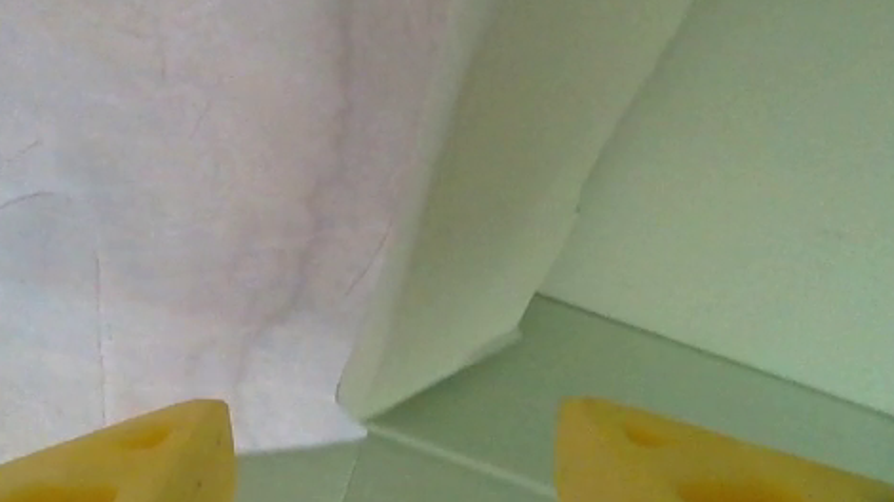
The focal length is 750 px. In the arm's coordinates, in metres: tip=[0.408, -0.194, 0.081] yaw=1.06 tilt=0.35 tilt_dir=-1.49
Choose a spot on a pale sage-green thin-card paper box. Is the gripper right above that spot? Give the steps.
Pale sage-green thin-card paper box: at (708, 189)
Going straight down, the gripper lands at: (436, 302)
Error right in the image ≈ 0.040 m
Error up in the image ≈ 0.000 m
Image right, in the arm's axes = (cos(yaw), sin(yaw)) = (cos(1.06), sin(1.06)) = (0.489, 0.872)
Image up, in the arm's axes = (-sin(yaw), cos(yaw)) = (-0.872, 0.489)
Move = error right × image right + error up × image up = 0.040 × (0.489, 0.872) + 0.000 × (-0.872, 0.489) = (0.020, 0.035) m
Target = tip + move = (0.408, -0.194) + (0.020, 0.035) = (0.428, -0.159) m
Distance to move = √(0.020² + 0.035²) = 0.040 m
Lined up (within 0.02 m)? 0.040 ≥ 0.02, so no
